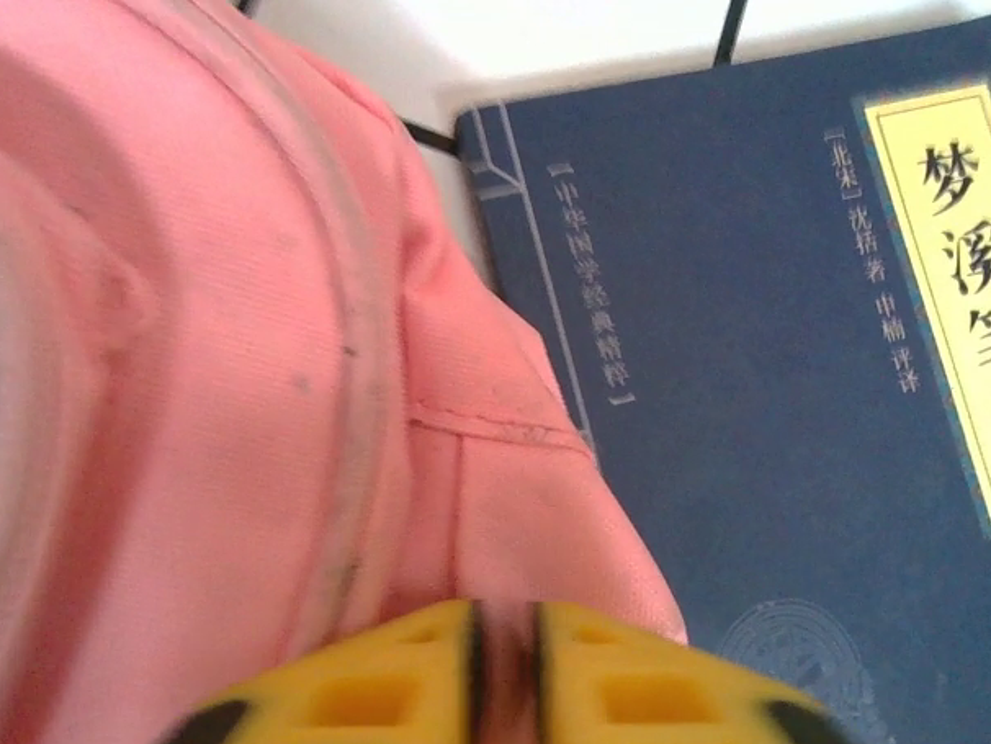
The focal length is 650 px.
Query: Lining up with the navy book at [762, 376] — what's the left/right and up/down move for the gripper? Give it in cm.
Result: 5.1 to the right, then 1.9 up
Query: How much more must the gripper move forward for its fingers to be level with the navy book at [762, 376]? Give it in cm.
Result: 4.8
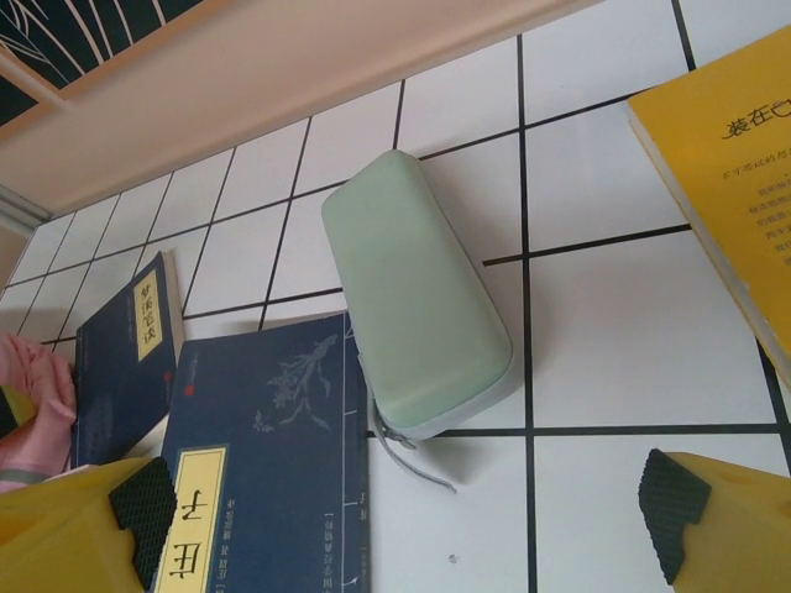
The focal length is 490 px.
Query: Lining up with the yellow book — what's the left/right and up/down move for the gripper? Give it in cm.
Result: 15.4 to the right, then 2.0 up
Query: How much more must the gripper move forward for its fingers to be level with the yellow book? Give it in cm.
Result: 15.9
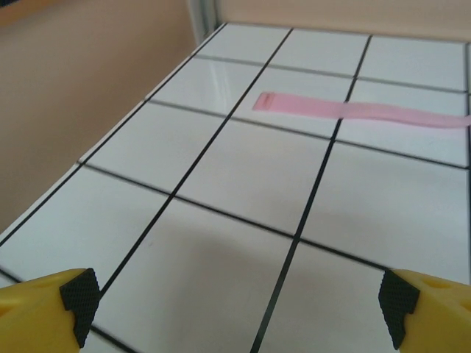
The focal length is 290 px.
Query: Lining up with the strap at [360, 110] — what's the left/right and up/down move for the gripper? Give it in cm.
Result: 11.6 to the right, then 0.8 up
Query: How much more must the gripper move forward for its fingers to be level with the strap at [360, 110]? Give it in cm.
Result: 20.4
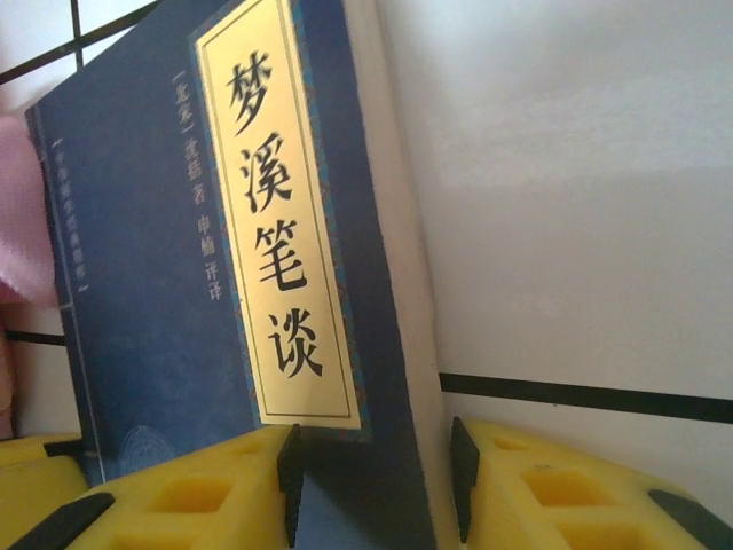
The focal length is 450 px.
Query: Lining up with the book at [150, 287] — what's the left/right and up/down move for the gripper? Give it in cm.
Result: 6.2 to the left, then 1.5 up
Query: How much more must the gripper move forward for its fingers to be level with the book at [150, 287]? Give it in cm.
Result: 4.2
